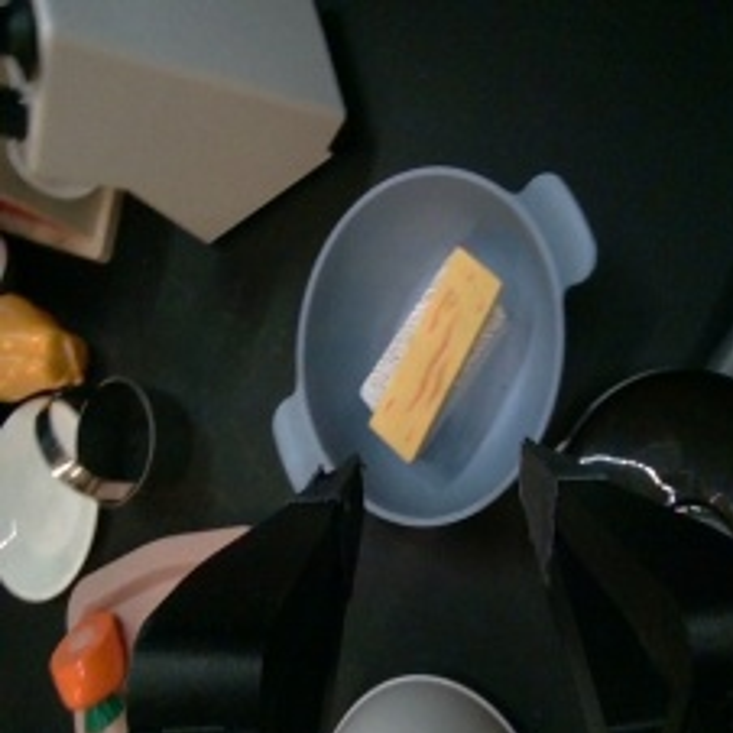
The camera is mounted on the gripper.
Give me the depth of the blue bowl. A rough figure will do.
~26 cm
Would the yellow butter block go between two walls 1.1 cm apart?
no
